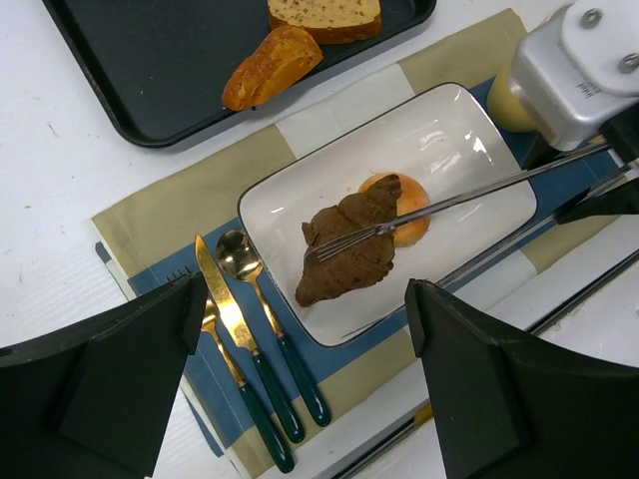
What is the depth gap between the gripper fingertips and the dark brown pastry at (364, 263), along the approach direction only? I need it in centimetres.
~8.2 cm
Is the gripper currently to the right of the smooth white rectangular plate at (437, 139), so that it must move left? (Y/N)
N
For the black tray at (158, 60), what's the left/right correction for the gripper? I need it in centimetres.
14.7 cm to the left
left/right distance from the fingertips to the bread slice at (333, 22)
I need it in centimetres.
1.7 cm to the right
State whether the dark brown pastry at (364, 263) appears left or right of the gripper.
right
